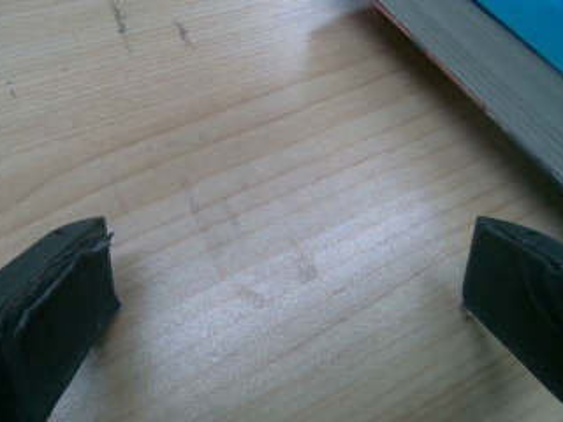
Q: So how far away from us is the spot at pixel (192, 398) in this picture?
[A] 8.8 cm
[B] 18.5 cm
A: A
Q: Tell me the distance between the spot at pixel (438, 159) and the bare wooden table @ (227, 132).
[A] 14.4 cm
[B] 6.7 cm
A: B
Q: How far does the spot at pixel (403, 194) sit from the spot at pixel (428, 160)?
[A] 1.6 cm
[B] 2.7 cm
[C] 4.5 cm
A: A
Q: camera distance: the bare wooden table @ (227, 132) less than the spot at pixel (519, 405)?
[A] Yes
[B] No
A: B
Q: If I'm looking through this camera, how far away is the spot at pixel (403, 194)?
[A] 11.8 cm
[B] 6.7 cm
[C] 20.8 cm
A: A
Q: Less than 6.2 cm between the lens and the spot at pixel (428, 160)?
[A] Yes
[B] No
A: B
